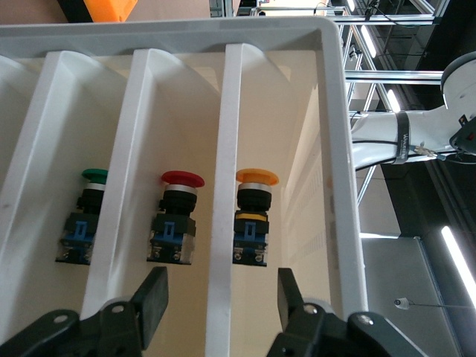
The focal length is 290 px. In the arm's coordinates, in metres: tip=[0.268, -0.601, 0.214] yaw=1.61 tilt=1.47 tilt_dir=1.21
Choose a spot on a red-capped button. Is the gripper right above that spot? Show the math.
Red-capped button: pixel (174, 178)
Going straight down, the gripper lands at: (118, 282)
Offset right in the image ≈ 0.099 m
Offset up in the image ≈ 0.020 m
Image right, in the arm's axes = (cos(yaw), sin(yaw)) = (cos(1.61), sin(1.61)) = (-0.039, 0.999)
Image up, in the arm's axes = (-sin(yaw), cos(yaw)) = (-0.999, -0.039)
Move = offset right · image right + offset up · image up = 0.099 · (-0.039, 0.999) + 0.020 · (-0.999, -0.039) = (-0.024, 0.098) m
Target = tip + move = (0.268, -0.601) + (-0.024, 0.098) = (0.244, -0.503) m
Distance to move = √((-0.024)² + 0.098²) = 0.101 m
Lined up (within 0.02 m)? 0.101 ≥ 0.02, so no
